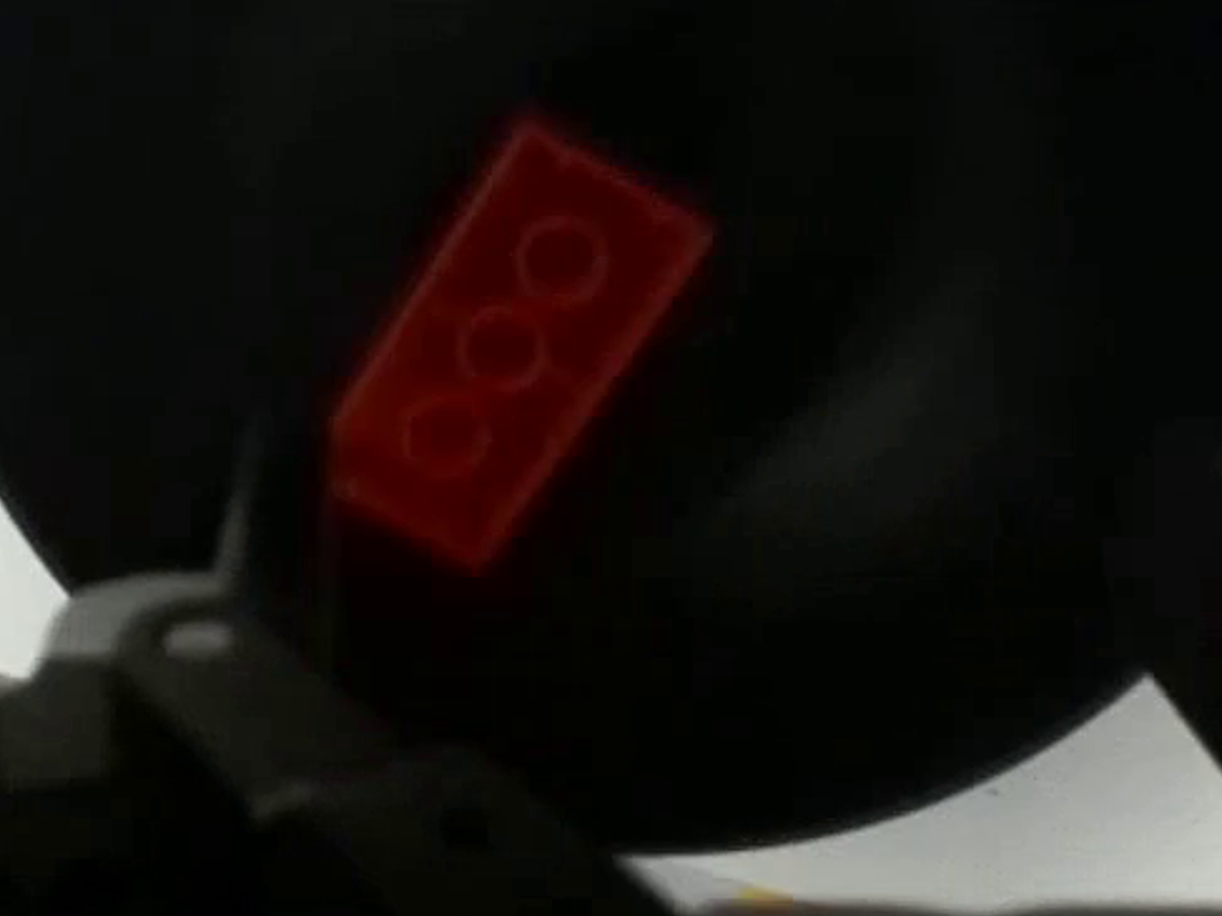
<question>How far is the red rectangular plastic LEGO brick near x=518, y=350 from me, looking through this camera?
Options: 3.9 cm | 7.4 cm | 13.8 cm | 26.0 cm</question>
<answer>26.0 cm</answer>
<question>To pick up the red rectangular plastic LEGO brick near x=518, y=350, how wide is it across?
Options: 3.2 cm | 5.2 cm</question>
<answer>3.2 cm</answer>
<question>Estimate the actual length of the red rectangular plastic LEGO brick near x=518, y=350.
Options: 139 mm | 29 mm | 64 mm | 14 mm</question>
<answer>64 mm</answer>
